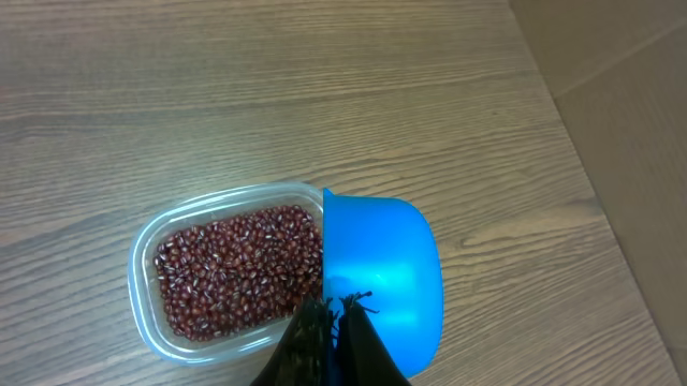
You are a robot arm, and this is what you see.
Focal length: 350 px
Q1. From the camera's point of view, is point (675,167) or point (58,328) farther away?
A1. My answer is point (675,167).

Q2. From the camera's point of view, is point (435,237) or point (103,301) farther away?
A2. My answer is point (435,237).

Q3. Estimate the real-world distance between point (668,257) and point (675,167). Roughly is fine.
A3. Estimated: 5 inches.

